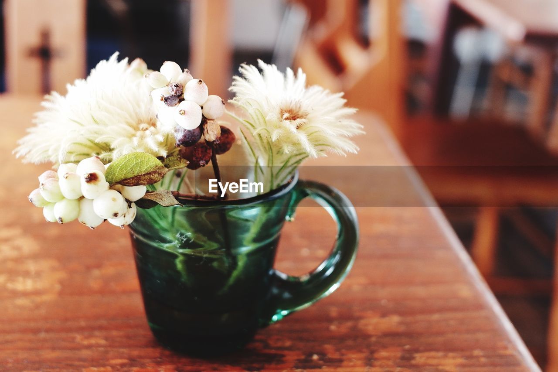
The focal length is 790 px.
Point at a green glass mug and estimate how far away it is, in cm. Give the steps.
Position in the image: (230, 265)
Opposite edges: (143, 297), (356, 223)
Apparent span = √((356 − 143)² + (297 − 223)²) = 225 px
Actual span ≈ 11.7 cm
Distance from the camera = focal length × actual span ÷ apparent span = 790 × 11.7 ÷ 225 = 41.1 cm
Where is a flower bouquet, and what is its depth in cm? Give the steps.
Position in the image: (193, 202)
Opposite edges: (48, 95), (341, 277)
Apparent span = √((341 − 48)² + (277 − 95)²) = 345 px
Actual span ≈ 16.8 cm
Distance from the camera = focal length × actual span ÷ apparent span = 790 × 16.8 ÷ 345 = 38.5 cm
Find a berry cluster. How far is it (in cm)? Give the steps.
Position in the image: (85, 195)
Opposite edges: (33, 190), (141, 198)
Apparent span = √((141 − 33)² + (198 − 190)²) = 108 px
Actual span ≈ 4.6 cm
Distance from the camera = focal length × actual span ÷ apparent span = 790 × 4.6 ÷ 108 = 33.6 cm
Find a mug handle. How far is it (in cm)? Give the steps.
Position in the image: (328, 268)
Opposite edges: (278, 320), (341, 193)
Apparent span = √((341 − 278)² + (320 − 193)²) = 142 px
Actual span ≈ 7.8 cm
Distance from the camera = focal length × actual span ÷ apparent span = 790 × 7.8 ÷ 142 = 43.4 cm
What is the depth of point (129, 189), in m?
0.35
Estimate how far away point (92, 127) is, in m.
0.37
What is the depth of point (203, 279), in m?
0.40
